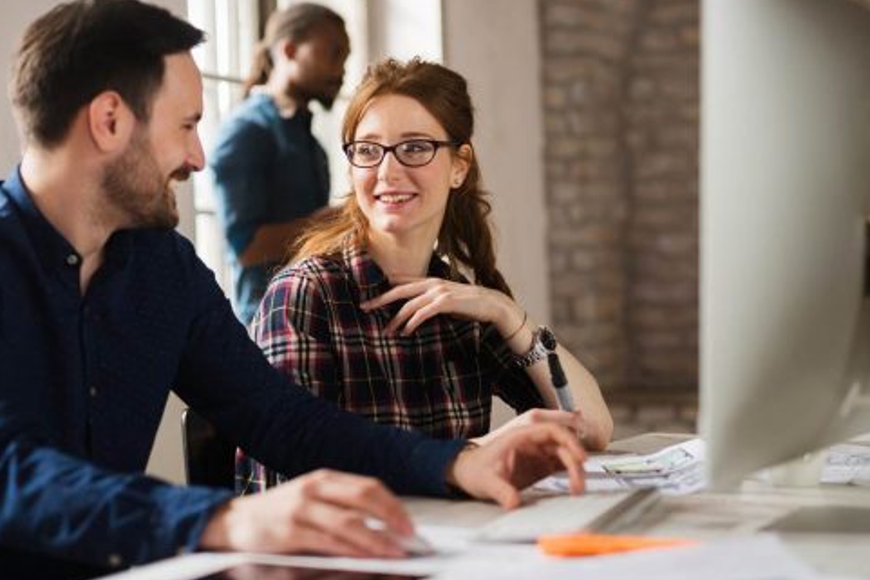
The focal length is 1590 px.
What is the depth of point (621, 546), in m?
1.314
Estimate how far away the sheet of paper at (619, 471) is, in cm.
187.0
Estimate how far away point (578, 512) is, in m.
1.514
